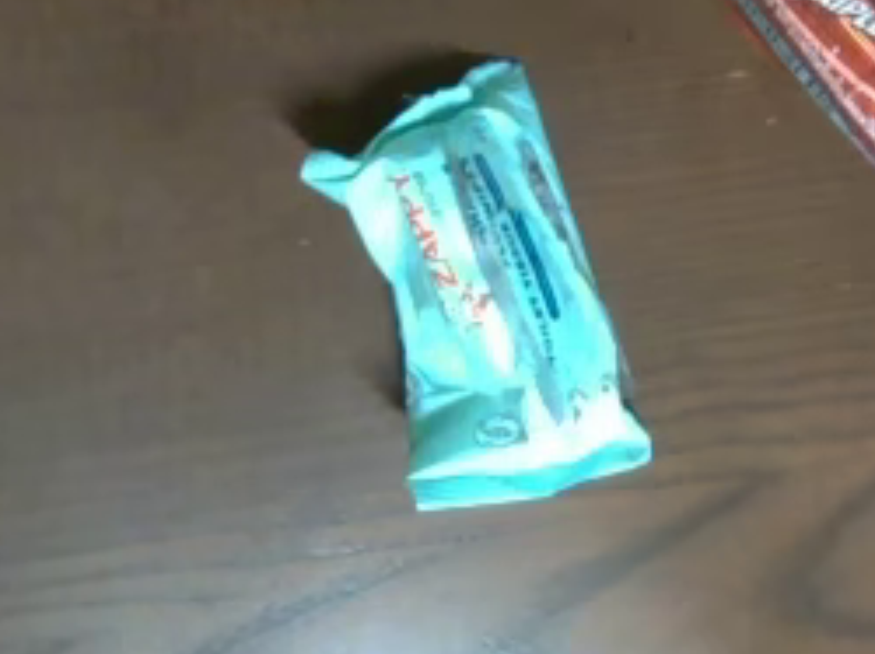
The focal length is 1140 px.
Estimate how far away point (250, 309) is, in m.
0.330
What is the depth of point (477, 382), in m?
0.311
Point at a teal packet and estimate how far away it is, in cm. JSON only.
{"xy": [449, 190], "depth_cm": 30.0}
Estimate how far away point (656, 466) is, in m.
0.368
